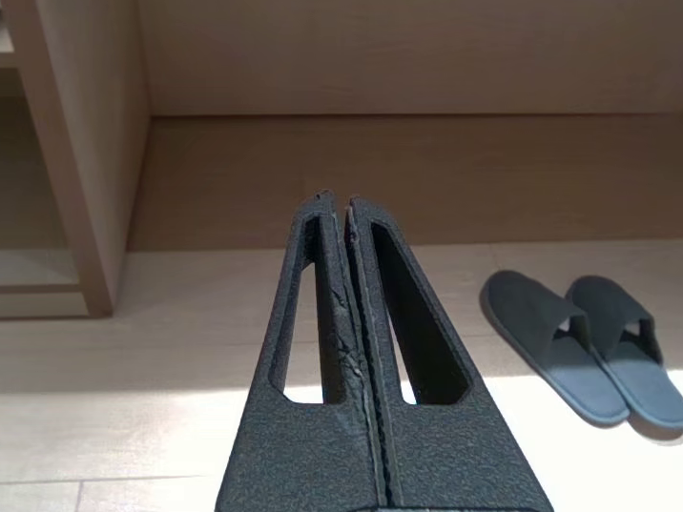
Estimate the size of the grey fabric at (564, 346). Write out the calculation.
Real size ≈ 26.1 cm
Opposite edges: (494, 275), (628, 411)
Apparent size = √((628 - 494)² + (411 - 275)²) = 191 px
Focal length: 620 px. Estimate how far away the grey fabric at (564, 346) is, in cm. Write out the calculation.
Distance = focal length · real size / apparent size = 620 · 26.1 / 191 = 84.7 cm
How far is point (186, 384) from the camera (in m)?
0.842
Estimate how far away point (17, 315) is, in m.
0.905
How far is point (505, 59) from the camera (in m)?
1.241
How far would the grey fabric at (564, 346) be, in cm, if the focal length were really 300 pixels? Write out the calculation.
Distance = focal length · real size / apparent size = 300 · 26.1 / 191 = 41.0 cm
